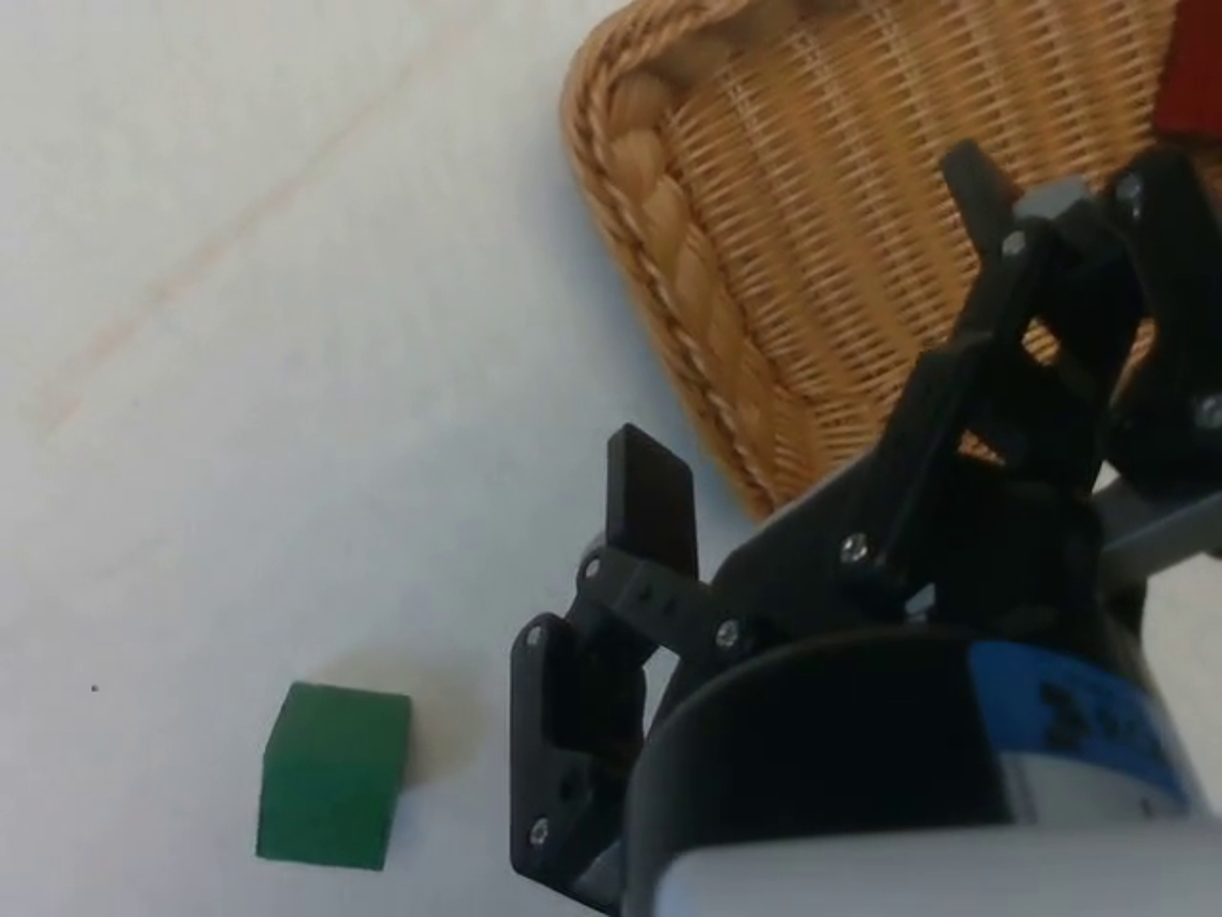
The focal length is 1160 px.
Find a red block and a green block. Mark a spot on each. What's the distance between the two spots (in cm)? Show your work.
Red block: pixel (1190, 96), depth ≈ 38.3 cm
Green block: pixel (337, 746), depth ≈ 43.9 cm
Offset in the image plane ≈ 37.0 cm
Depth offset = 43.9 − 38.3 = 5.6 cm
Straight-line distance = √(offset in the image plane² + depth offset²) = √(37.0² + 5.6²) = 37.4 cm
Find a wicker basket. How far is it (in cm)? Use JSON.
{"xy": [757, 142], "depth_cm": 40.0}
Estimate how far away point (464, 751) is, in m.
0.49
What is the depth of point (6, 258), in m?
0.41
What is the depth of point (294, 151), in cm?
40.6
